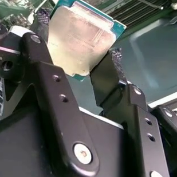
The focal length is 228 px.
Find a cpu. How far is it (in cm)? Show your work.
Pixel: (83, 41)
Opposite edges: (49, 21), (104, 54)
Span in pixels = √((104 - 49)² + (54 - 21)²) = 64 px
Real span ≈ 4.2 cm
Distance = focal length × real span / span in pixels = 228 × 4.2 / 64 = 15.0 cm
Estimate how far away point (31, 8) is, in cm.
32.6
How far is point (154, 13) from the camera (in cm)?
31.9
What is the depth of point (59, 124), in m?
0.066
